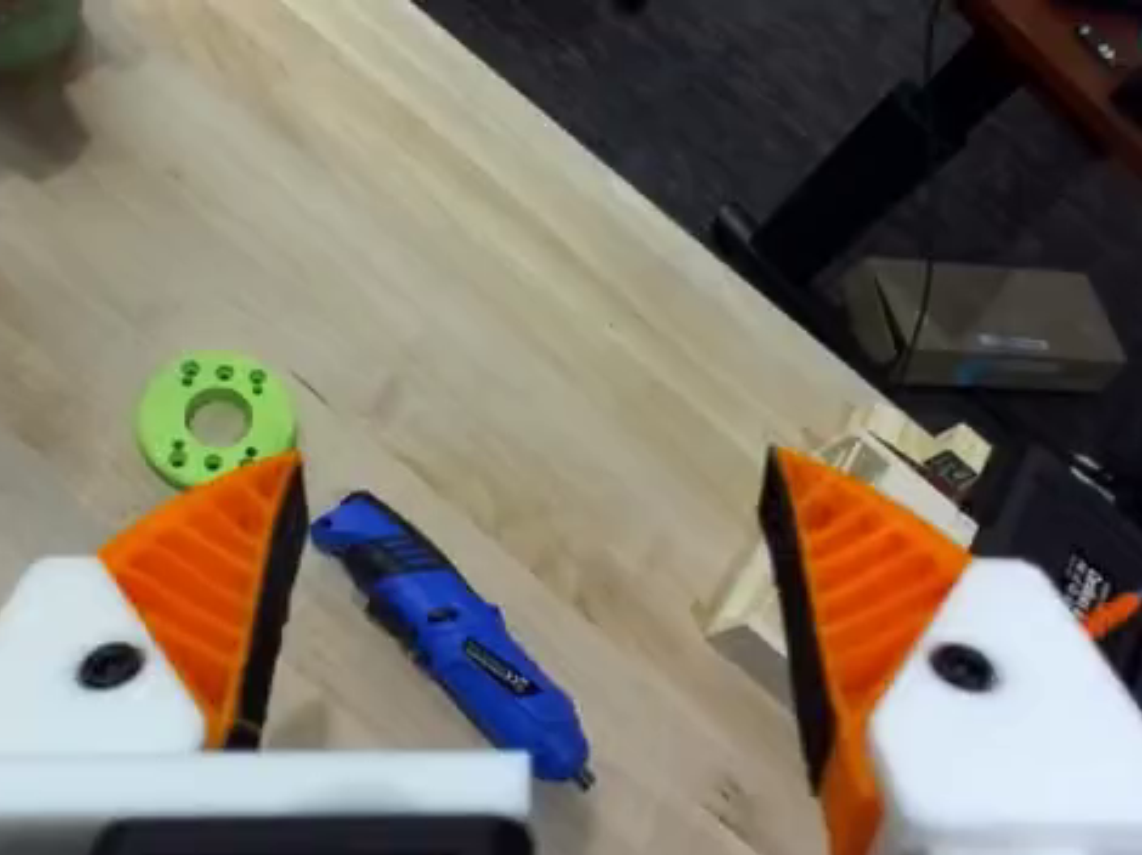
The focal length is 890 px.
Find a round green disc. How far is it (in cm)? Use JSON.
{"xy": [217, 416], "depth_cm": 53.9}
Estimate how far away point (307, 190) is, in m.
0.625
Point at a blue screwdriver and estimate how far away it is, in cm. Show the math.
Position in the image: (453, 637)
Edge pixels: (334, 505), (594, 781)
Apparent size = √((594 - 334)² + (781 - 505)²) = 379 px
Actual size ≈ 21.8 cm
Distance from the camera = focal length · actual size / apparent size = 890 · 21.8 / 379 = 51.2 cm
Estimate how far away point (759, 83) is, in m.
2.190
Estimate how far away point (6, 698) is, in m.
0.112
